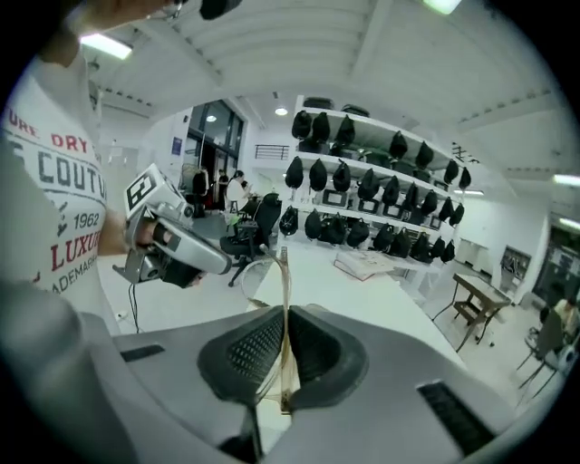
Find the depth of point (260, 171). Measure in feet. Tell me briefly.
Maybe 21.6 feet.
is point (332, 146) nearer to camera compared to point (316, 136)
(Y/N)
N
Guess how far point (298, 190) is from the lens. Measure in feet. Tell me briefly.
About 3.8 feet.
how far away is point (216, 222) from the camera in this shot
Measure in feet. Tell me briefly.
Around 10.5 feet.
